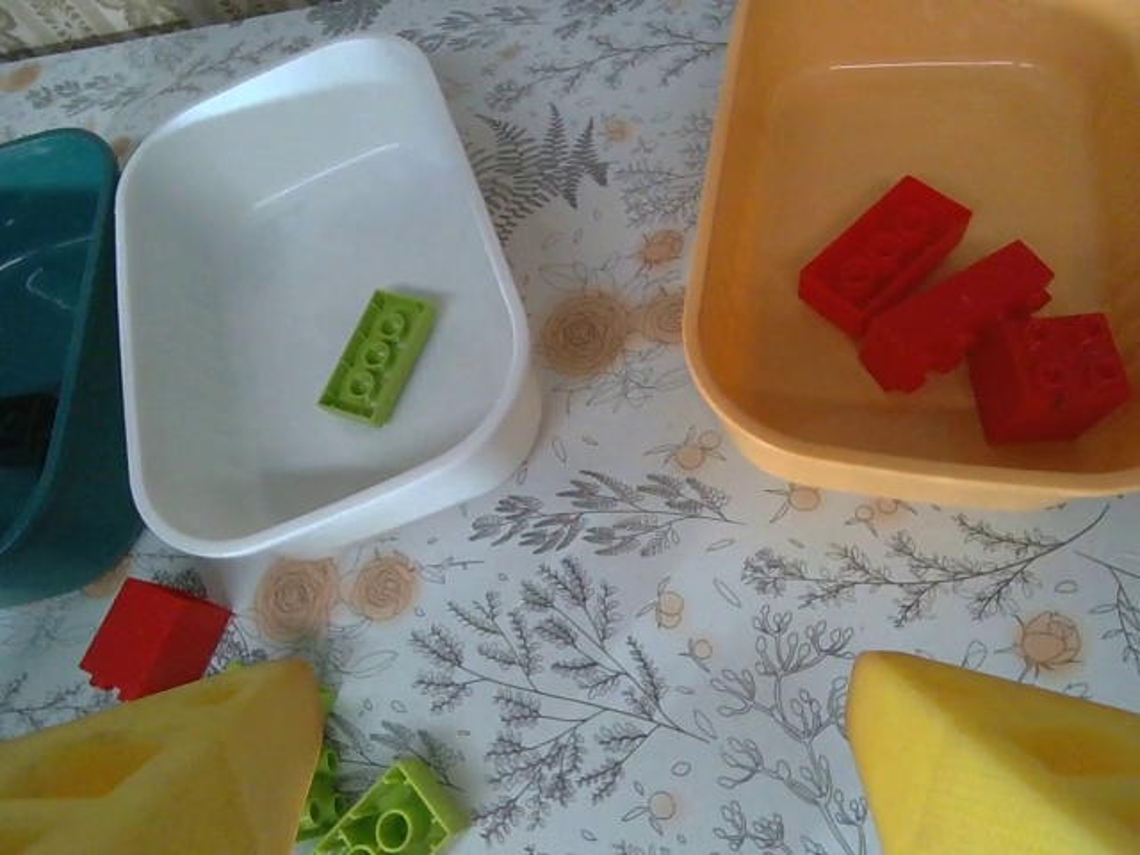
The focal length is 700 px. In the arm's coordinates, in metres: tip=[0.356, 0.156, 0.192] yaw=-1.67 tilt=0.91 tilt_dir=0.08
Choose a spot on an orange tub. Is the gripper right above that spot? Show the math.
Orange tub: pixel (1003, 102)
Where the gripper would land: (691, 733)
Gap right in the image ≈ 0.167 m
Gap up in the image ≈ 0.260 m
Image right, in the arm's axes = (cos(yaw), sin(yaw)) = (cos(-1.67), sin(-1.67)) = (-0.099, -0.995)
Image up, in the arm's axes = (-sin(yaw), cos(yaw)) = (0.995, -0.099)
Move = gap right × image right + gap up × image up = 0.167 × (-0.099, -0.995) + 0.260 × (0.995, -0.099) = (0.242, -0.192) m
Target = tip + move = (0.356, 0.156) + (0.242, -0.192) = (0.598, -0.036) m
Distance to move = √(0.242² + (-0.192)²) = 0.309 m
Lined up (within 0.02 m)? 0.309 ≥ 0.02, so no
